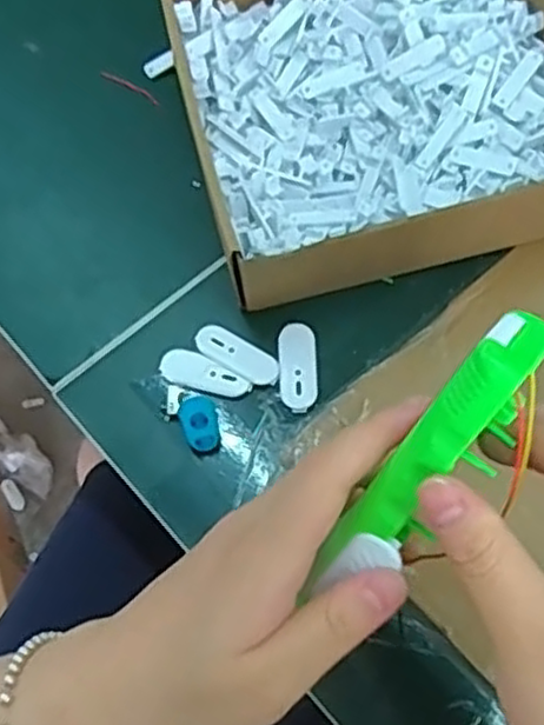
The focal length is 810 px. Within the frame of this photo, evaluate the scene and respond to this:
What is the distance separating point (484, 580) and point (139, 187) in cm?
33.4

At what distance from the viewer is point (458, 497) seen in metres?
0.234

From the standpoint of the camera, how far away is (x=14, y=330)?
460mm

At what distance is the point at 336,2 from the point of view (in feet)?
1.522

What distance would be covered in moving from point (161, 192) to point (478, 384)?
0.305m

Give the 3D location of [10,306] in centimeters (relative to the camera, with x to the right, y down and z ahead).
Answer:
(-14.6, -3.0, 46.4)

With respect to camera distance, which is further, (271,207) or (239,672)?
(271,207)

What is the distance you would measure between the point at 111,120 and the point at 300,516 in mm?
330

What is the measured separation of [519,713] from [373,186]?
297 millimetres

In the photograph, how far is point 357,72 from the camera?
463 mm

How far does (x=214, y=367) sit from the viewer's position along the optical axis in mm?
440

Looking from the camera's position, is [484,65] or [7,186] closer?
[484,65]

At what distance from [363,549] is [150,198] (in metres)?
0.286

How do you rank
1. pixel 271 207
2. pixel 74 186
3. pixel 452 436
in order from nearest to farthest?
pixel 452 436
pixel 271 207
pixel 74 186

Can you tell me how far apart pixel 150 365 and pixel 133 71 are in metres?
0.193

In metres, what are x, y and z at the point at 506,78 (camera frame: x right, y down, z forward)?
(0.126, -0.152, 0.437)

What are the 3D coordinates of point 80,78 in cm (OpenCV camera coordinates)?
(-11.6, -17.2, 51.4)

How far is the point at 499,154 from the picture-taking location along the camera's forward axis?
0.429 meters

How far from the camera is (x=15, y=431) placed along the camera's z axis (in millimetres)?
1148

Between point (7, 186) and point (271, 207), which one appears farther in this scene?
point (7, 186)

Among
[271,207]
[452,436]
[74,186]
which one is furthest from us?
[74,186]

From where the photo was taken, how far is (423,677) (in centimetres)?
38.8

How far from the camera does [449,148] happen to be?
0.439m
